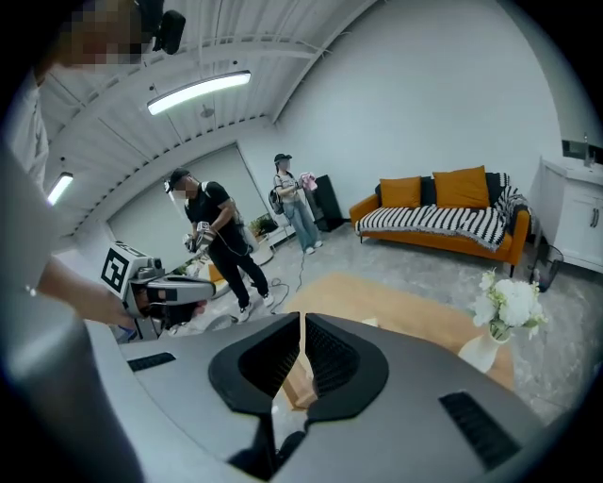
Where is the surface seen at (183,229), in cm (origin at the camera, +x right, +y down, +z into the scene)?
(-235.3, -27.3, 236.6)

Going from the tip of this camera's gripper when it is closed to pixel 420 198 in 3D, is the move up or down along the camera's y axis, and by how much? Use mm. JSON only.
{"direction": "up", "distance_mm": 538}

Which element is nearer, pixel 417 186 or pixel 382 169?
pixel 417 186

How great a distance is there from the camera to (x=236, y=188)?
2.759 meters

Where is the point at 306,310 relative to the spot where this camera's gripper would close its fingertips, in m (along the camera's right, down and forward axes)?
(0.035, 0.284, 0.567)

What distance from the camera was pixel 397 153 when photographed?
131.5cm

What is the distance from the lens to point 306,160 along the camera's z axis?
2.649 metres

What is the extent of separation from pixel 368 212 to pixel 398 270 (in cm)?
83.8

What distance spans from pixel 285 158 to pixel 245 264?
1494mm

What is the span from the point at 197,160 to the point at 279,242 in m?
2.472

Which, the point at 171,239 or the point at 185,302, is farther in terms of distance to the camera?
the point at 171,239

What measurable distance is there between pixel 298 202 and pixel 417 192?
1.514 m

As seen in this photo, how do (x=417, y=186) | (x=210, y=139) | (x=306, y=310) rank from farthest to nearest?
(x=210, y=139) → (x=417, y=186) → (x=306, y=310)

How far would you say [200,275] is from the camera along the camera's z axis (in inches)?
90.90

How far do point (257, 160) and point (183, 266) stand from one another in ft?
8.853

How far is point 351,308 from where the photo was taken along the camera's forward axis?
1.890 feet

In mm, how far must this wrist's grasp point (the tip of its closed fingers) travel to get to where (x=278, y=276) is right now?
1947

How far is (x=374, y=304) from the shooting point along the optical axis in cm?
53.8

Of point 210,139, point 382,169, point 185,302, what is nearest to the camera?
point 185,302

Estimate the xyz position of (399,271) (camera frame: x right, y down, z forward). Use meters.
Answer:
(0.899, 0.256, 1.147)

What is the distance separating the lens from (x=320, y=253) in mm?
2091

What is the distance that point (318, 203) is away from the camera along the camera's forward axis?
2.532 meters

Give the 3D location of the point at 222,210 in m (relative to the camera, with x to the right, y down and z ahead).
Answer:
(-0.648, -0.269, 1.078)

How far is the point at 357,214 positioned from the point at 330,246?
0.689 meters

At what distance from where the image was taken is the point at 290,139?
8.565 ft

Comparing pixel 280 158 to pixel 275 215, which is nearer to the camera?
pixel 280 158

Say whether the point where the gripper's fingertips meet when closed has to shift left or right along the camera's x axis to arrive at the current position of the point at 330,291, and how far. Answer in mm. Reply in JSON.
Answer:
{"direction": "right", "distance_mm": 161}
